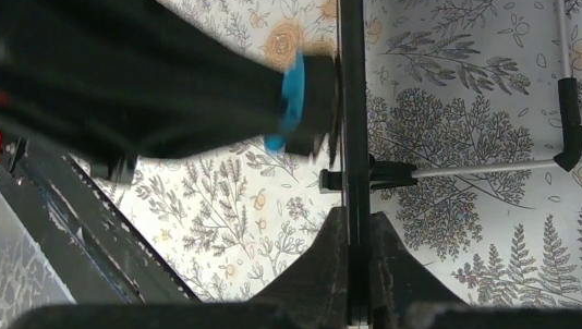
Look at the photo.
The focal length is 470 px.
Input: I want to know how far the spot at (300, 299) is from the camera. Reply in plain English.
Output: Around 3 inches.
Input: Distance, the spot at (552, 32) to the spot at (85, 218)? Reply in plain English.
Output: About 20 inches apart.
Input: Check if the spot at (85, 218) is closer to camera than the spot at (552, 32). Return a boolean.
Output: False
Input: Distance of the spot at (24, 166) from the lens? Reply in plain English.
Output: The camera is 27 inches from the spot at (24, 166).
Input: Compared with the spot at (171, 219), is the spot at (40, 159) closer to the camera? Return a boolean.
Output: False
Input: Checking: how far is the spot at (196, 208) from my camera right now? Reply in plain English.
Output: Approximately 18 inches.
